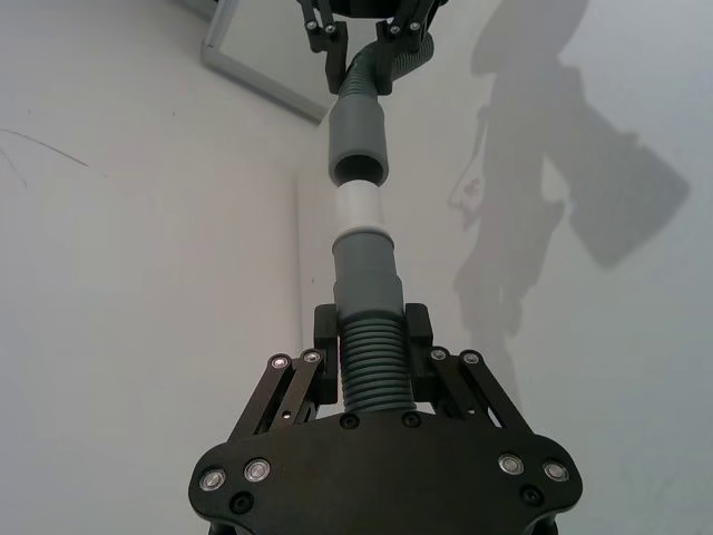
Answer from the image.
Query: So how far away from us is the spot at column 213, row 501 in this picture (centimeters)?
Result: 8.7 centimeters
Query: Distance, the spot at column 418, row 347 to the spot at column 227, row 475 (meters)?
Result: 0.071 meters
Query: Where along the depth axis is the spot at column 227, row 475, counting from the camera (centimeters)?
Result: 9.3 centimeters
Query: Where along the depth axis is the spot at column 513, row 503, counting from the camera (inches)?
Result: 3.4 inches
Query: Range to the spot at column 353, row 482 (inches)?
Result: 3.5 inches
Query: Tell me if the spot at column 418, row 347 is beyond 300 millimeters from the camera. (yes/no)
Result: no
